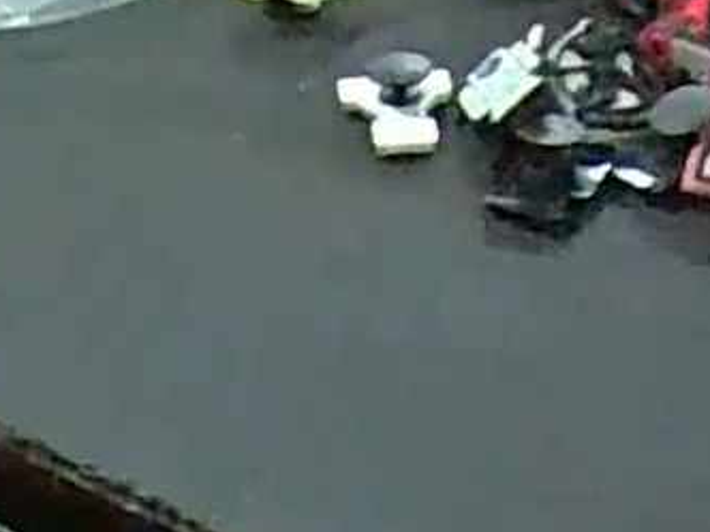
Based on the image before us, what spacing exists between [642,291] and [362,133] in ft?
0.199

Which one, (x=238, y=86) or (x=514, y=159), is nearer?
(x=514, y=159)

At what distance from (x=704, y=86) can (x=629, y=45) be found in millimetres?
22

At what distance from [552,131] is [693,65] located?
0.027 m

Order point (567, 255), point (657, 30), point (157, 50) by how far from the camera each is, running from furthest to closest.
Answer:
point (157, 50)
point (657, 30)
point (567, 255)

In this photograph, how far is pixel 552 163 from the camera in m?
0.233

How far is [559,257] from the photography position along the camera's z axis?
0.745 feet

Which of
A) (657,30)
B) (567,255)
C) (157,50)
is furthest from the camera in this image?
(157,50)

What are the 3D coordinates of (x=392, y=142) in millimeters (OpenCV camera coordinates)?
(7, -23, 252)

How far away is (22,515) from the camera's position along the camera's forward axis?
20.3cm

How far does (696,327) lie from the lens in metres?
0.232

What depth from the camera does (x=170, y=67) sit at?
0.277 m

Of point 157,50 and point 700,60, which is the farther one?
point 157,50

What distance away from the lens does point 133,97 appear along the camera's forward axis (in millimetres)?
277

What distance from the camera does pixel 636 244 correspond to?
0.749 feet

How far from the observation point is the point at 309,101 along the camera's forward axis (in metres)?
0.263

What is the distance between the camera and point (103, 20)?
28.9 centimetres

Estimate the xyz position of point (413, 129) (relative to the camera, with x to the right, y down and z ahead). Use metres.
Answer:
(0.011, -0.025, 0.250)

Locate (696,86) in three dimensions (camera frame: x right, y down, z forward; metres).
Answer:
(0.058, -0.030, 0.233)

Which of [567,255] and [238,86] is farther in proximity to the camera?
[238,86]

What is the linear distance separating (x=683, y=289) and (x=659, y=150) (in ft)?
0.078

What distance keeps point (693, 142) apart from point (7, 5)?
6.08 inches

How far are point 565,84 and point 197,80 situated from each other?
7.5cm
